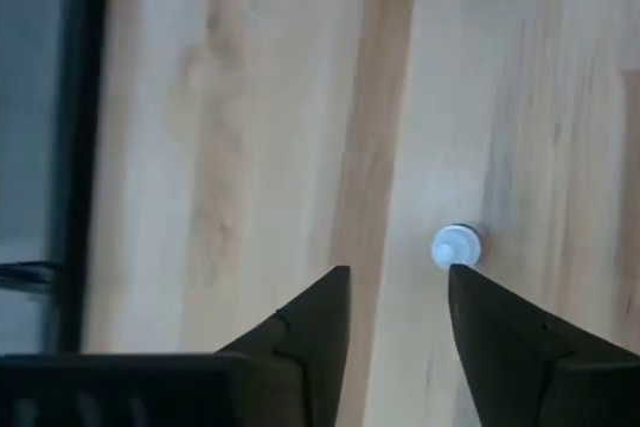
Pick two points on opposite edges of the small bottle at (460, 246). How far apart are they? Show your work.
Actual span ≈ 2.1 cm
Edge pixels: (432, 246), (481, 246)
Span in pixels = 481 − 432 = 49 px
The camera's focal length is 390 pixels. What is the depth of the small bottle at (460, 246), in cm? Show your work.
Depth = focal length × actual span / span in pixels = 390 × 2.1 / 49 = 16.7 cm
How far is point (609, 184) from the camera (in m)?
0.156
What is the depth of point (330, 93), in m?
0.205
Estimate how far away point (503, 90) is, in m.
0.172
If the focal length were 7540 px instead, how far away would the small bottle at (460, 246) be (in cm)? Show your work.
Depth = focal length × actual span / span in pixels = 7540 × 2.1 / 49 = 323.1 cm
